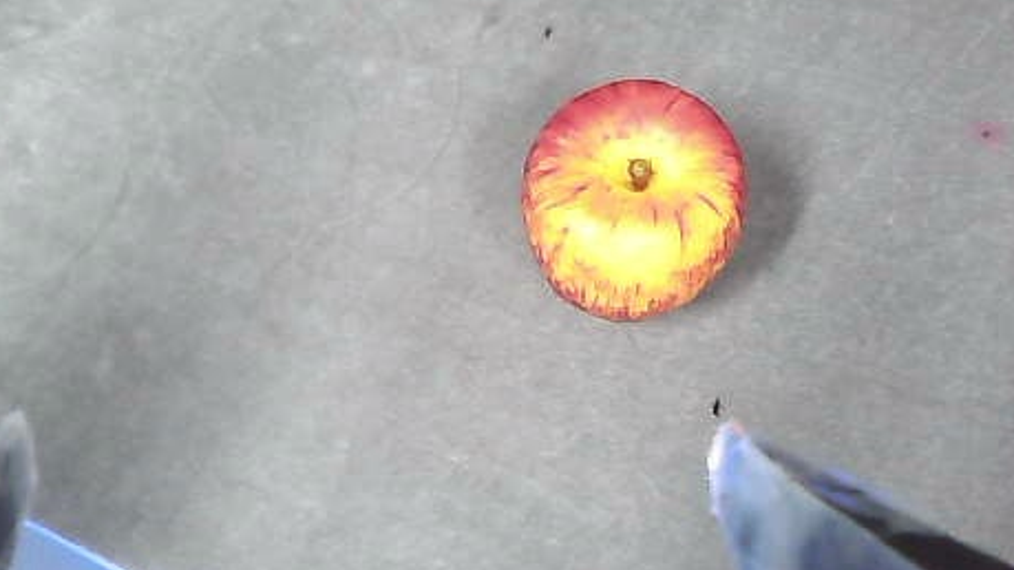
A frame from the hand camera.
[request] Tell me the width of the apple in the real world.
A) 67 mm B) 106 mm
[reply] A
